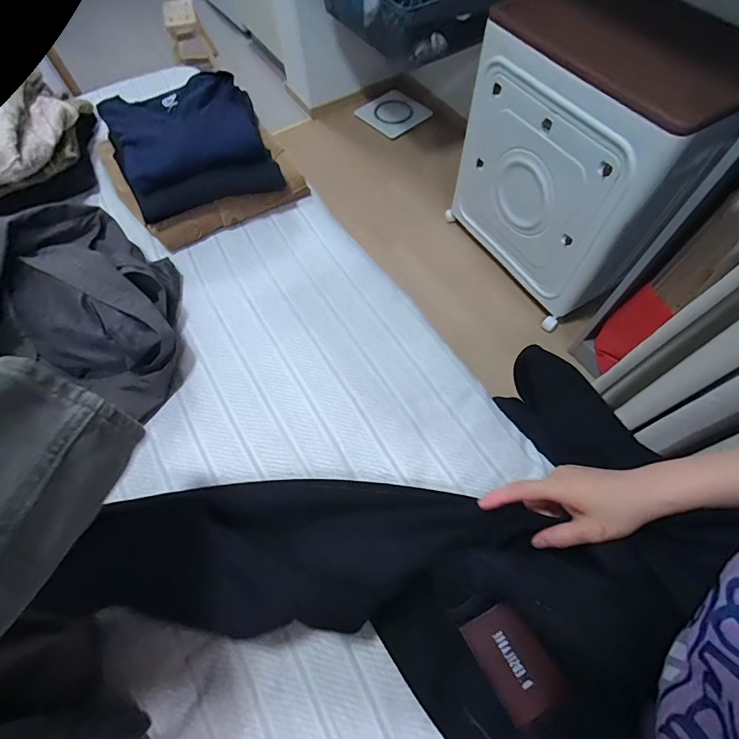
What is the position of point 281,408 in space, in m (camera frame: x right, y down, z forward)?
(-0.125, 0.055, 0.568)

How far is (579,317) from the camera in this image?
4.019 ft

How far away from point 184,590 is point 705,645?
1.411 feet

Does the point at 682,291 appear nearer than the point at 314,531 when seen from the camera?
No

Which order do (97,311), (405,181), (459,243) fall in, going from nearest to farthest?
(97,311) < (459,243) < (405,181)

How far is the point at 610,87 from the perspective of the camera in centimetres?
81.3

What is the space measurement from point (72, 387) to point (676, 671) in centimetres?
47.5

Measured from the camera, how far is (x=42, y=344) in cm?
57.2

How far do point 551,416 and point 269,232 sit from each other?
1.865 ft

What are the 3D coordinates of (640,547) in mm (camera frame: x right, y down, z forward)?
(265, 174, 392)

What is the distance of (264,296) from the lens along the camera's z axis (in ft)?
2.17

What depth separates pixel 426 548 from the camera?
1.398ft

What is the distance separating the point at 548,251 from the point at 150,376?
106.2cm

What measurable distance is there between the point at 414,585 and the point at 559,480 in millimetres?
187

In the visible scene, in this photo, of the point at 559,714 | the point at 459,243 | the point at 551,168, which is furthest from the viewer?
the point at 459,243

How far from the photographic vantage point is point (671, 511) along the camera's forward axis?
1.233ft

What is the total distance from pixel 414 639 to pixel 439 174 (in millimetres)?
1771

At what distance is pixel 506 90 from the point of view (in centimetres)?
102.5

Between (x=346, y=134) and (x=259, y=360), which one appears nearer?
(x=259, y=360)

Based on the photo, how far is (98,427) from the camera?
0.977 feet

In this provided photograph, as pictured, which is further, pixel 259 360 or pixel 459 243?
pixel 459 243

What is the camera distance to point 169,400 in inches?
22.97

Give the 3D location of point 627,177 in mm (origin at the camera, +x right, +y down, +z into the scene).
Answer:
(552, -409, 856)
